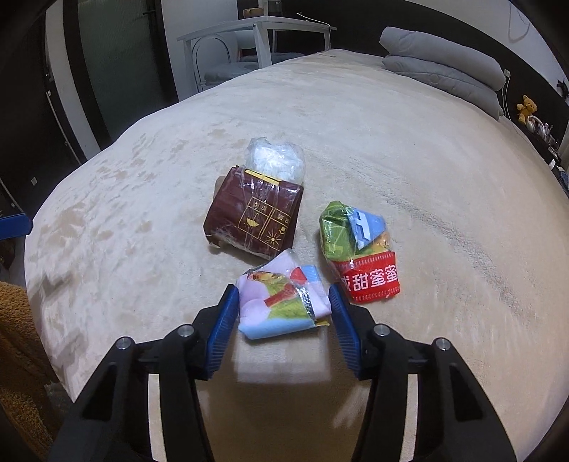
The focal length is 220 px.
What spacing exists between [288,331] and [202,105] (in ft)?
1.316

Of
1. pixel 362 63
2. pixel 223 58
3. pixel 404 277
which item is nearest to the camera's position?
pixel 404 277

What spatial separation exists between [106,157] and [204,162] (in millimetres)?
244

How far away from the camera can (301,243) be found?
159mm

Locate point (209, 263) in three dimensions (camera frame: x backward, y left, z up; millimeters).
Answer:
(-153, 52, -20)

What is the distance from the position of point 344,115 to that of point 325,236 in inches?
9.72

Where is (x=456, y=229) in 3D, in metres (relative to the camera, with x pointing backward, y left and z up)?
(-0.154, -0.161, 0.006)

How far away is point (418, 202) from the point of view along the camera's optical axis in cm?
17.4

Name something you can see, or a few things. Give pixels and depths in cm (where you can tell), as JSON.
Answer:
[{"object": "crumpled clear plastic bag", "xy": [276, 160]}, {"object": "green-and-red packet", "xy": [359, 256], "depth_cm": 12.4}, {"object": "brown packet", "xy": [253, 220], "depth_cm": 13.3}, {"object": "pink snack wrapper", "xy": [281, 306], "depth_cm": 10.5}]

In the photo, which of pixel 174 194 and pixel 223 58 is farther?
pixel 223 58

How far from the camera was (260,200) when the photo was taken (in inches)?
5.17

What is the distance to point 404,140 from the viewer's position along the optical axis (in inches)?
9.65

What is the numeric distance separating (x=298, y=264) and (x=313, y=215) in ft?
0.193

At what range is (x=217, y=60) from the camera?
1.118 meters

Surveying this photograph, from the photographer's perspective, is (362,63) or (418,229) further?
(362,63)

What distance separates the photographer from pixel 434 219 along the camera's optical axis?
16.2cm

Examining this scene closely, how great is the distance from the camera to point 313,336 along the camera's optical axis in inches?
4.74

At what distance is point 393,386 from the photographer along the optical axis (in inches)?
1.84
